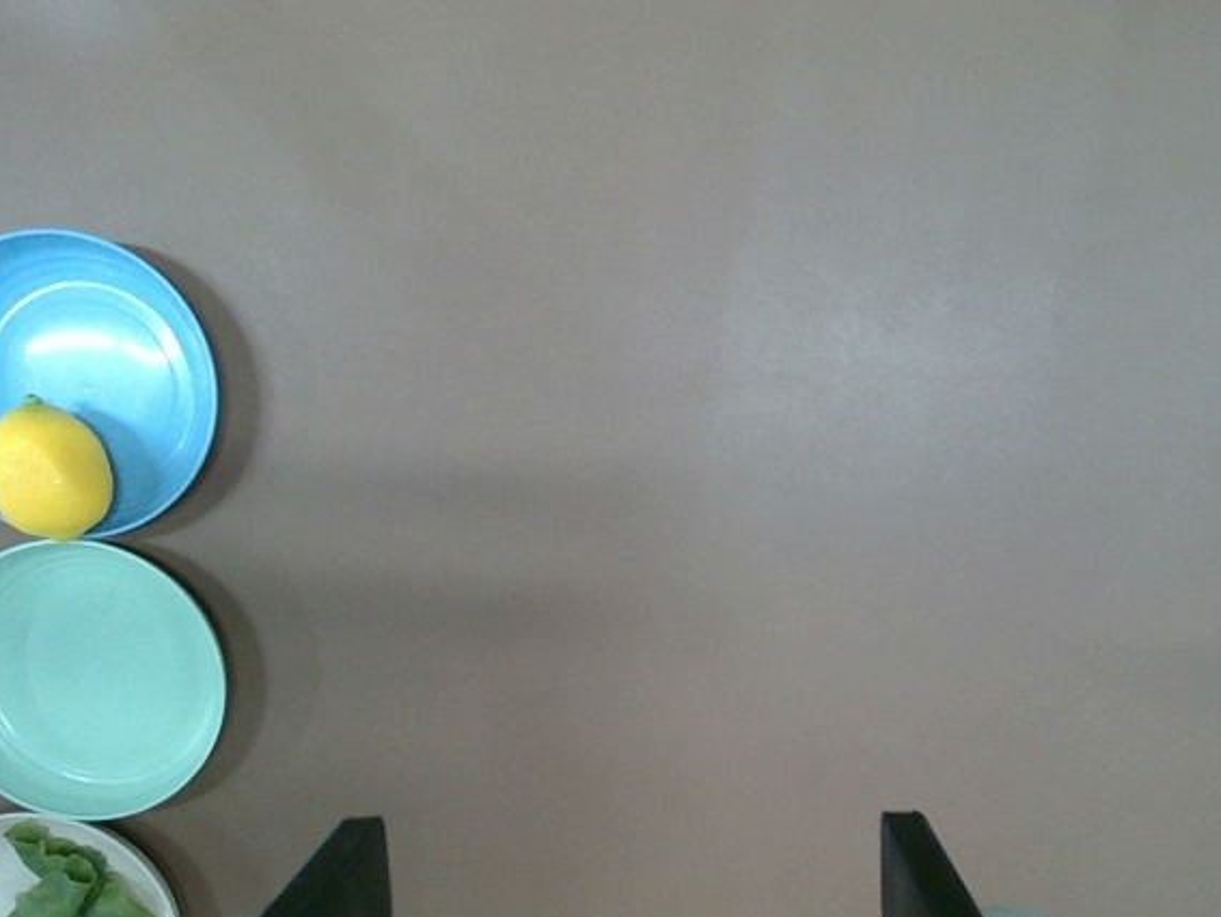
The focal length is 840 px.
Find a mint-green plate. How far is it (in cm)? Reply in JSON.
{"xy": [111, 659], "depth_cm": 57.8}
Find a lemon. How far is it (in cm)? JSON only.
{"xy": [52, 458], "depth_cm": 50.9}
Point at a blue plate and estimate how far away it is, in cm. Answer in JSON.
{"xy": [100, 339], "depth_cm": 54.7}
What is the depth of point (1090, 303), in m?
0.553
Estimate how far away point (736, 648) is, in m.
0.585
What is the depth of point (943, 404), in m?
0.562
